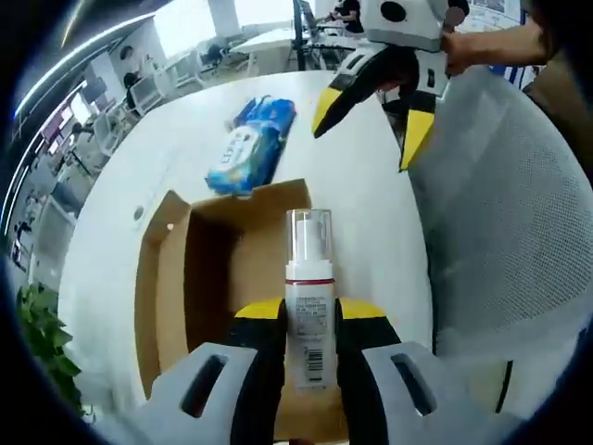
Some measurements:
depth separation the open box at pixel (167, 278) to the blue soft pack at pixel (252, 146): 3.6 in
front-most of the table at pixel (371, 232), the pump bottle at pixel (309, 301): the pump bottle
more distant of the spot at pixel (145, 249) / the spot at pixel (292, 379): the spot at pixel (145, 249)
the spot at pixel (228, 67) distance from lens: 125.6 in
